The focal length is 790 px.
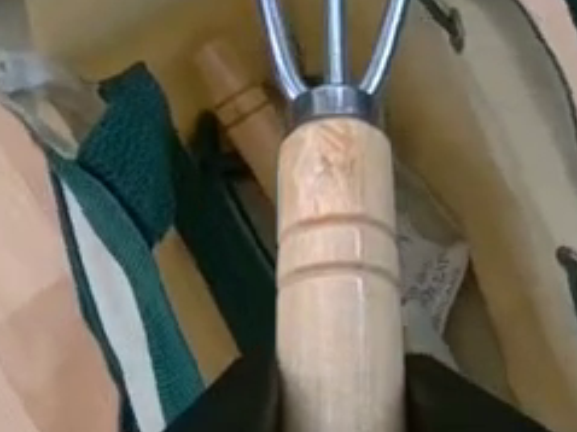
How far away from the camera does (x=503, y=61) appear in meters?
0.172

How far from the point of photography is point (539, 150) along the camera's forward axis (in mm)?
172

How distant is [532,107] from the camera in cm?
17.0

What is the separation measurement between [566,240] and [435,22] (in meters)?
0.056

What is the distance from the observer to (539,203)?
0.573ft

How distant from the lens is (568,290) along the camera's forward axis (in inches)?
6.81

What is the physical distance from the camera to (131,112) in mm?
160

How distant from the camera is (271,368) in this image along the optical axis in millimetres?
98

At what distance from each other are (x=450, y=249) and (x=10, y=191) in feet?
0.559

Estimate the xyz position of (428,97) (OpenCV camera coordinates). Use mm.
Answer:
(38, -32, 219)

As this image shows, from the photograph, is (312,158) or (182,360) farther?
(182,360)

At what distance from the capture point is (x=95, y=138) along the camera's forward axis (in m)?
0.156

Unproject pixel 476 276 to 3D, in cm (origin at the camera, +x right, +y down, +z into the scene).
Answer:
(6.5, 2.1, 27.1)

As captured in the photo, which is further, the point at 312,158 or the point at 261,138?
the point at 261,138

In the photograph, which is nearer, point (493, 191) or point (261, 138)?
point (493, 191)

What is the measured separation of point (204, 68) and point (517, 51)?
11.1cm

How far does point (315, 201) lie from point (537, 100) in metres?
0.084

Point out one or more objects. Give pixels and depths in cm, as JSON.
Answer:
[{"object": "wooden-handled pronged rake", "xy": [336, 259], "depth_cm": 10.1}]
